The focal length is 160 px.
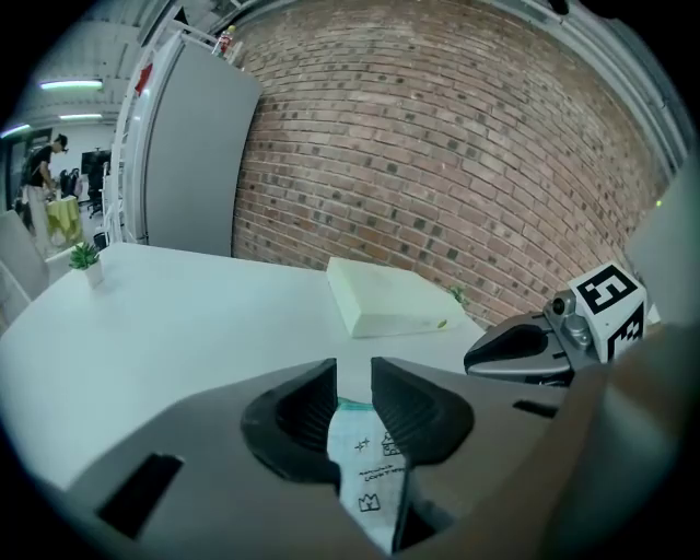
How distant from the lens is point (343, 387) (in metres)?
0.207

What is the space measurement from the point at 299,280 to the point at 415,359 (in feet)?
1.082

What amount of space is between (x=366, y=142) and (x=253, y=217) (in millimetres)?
765

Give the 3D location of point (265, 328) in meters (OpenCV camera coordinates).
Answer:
(-0.146, 0.086, 0.256)

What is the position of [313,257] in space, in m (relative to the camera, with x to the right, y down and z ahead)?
(-0.200, -0.108, 0.858)

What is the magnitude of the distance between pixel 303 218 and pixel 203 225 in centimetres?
56.5

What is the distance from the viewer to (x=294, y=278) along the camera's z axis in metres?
0.427

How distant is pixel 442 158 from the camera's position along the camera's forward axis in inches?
20.89

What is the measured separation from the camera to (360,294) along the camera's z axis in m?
0.317

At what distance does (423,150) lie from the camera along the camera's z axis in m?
0.542

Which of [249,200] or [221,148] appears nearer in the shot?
[221,148]

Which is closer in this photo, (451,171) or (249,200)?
(451,171)

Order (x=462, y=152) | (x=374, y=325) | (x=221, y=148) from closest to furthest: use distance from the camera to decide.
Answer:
1. (x=374, y=325)
2. (x=462, y=152)
3. (x=221, y=148)

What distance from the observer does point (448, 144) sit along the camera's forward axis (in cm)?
50.2

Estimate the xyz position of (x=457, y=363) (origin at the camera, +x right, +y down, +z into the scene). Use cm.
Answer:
(23.2, 18.7, 30.0)

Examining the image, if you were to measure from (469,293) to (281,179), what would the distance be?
3.607ft

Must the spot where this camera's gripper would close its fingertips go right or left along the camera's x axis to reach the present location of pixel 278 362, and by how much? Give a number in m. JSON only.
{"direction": "left", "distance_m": 0.113}

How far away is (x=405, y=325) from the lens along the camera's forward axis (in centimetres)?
32.2

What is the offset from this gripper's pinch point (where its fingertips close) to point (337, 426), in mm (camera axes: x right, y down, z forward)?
(-23, 108, 34)

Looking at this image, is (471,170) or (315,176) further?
(315,176)

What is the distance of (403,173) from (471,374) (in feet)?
2.342

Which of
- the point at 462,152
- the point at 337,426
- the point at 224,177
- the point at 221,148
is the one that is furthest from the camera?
the point at 224,177

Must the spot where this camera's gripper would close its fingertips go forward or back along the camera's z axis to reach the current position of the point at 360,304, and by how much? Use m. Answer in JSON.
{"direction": "forward", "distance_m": 0.180}

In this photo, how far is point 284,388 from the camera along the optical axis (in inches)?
2.51

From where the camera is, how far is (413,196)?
2.034 feet

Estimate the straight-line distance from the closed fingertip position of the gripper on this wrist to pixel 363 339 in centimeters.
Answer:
20.3

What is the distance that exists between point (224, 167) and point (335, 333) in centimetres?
101.8
